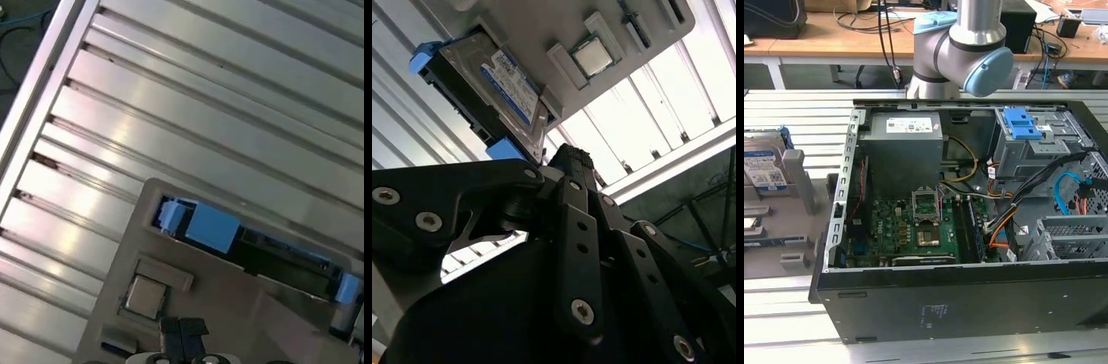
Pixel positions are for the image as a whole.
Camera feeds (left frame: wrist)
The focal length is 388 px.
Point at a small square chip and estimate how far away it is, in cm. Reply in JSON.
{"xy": [144, 296], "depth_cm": 35.7}
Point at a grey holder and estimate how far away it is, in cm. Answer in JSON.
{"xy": [236, 290], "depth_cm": 36.8}
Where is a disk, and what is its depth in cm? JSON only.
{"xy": [285, 257], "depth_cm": 22.4}
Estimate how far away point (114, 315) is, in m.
0.360
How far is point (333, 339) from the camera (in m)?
0.234
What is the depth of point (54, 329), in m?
0.370
